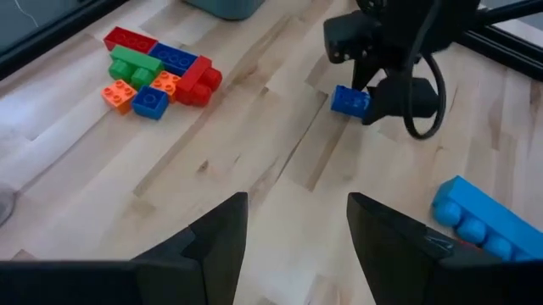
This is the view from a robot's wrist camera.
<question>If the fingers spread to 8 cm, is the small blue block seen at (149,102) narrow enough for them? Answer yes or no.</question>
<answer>Yes.</answer>
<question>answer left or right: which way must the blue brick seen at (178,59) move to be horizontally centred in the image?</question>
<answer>right</answer>
